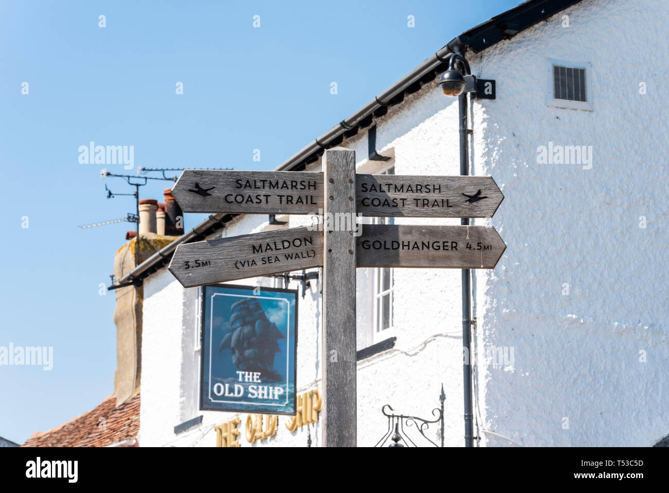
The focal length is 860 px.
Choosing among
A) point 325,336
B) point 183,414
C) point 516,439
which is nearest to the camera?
point 325,336

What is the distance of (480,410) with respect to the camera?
290 inches

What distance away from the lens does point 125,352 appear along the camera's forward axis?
18.5 metres

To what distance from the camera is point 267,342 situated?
9688 mm

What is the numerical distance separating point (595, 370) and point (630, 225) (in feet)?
4.83

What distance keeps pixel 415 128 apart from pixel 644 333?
117 inches

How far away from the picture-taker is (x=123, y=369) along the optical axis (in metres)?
18.5

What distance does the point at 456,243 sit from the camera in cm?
448

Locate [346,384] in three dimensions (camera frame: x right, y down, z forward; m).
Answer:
(0.06, 0.65, 4.05)

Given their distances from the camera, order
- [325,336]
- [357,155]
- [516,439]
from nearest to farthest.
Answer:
1. [325,336]
2. [516,439]
3. [357,155]

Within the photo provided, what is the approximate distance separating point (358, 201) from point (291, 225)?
680 cm

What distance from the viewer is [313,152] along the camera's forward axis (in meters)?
10.3

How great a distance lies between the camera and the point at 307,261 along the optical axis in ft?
14.4

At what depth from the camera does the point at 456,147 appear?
8102mm

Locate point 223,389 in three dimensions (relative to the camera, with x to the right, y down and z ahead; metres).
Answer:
(-1.23, 1.58, 9.49)

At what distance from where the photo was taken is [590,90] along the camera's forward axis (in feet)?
27.5

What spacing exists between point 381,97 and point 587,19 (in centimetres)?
218

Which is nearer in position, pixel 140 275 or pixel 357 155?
pixel 357 155

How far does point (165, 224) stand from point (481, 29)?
45.4ft

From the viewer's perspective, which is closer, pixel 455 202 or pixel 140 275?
pixel 455 202

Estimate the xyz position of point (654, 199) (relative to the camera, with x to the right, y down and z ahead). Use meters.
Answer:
(3.13, -0.46, 8.39)

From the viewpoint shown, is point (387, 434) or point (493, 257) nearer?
point (493, 257)

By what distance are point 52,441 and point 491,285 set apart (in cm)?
1323
